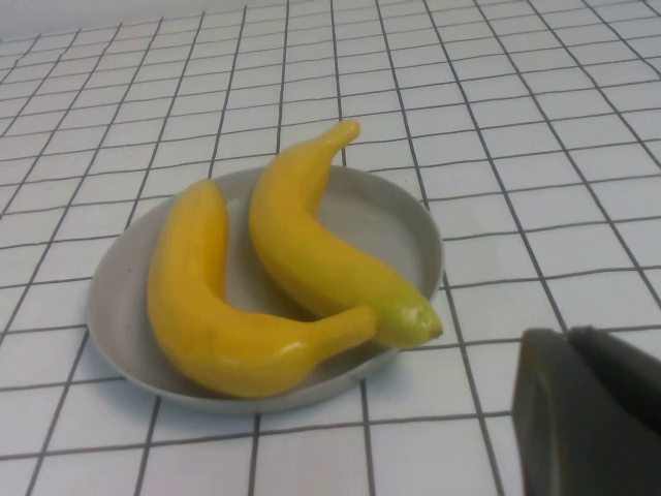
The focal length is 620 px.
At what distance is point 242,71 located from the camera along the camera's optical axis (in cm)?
58.2

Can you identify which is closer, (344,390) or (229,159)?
(344,390)

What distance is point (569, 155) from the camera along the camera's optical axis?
40.6 centimetres

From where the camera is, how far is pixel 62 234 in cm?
42.0

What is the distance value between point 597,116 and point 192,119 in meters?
0.311

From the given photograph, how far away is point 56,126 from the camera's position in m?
0.548

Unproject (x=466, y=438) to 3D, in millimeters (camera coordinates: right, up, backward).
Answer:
(57, -73, -260)

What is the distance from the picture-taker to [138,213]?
425mm

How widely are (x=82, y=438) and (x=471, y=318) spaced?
0.629 feet

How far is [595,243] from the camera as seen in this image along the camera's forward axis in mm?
340

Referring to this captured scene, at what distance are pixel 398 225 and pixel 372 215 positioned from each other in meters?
0.022

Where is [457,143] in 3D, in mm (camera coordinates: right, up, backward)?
(90, 82, -437)

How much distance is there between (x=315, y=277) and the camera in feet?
0.942

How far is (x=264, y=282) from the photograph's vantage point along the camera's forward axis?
1.137ft

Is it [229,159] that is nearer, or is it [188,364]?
[188,364]

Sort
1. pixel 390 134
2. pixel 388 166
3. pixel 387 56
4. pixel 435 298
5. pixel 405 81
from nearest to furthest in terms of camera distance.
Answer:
pixel 435 298, pixel 388 166, pixel 390 134, pixel 405 81, pixel 387 56

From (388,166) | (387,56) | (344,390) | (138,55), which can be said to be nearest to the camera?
(344,390)

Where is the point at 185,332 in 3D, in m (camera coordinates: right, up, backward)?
(-0.061, -0.030, -0.270)

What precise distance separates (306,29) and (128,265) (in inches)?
14.82

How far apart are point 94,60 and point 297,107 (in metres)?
0.275

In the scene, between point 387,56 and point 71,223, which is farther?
point 387,56

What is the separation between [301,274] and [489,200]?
14.8cm

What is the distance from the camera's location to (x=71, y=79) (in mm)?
629
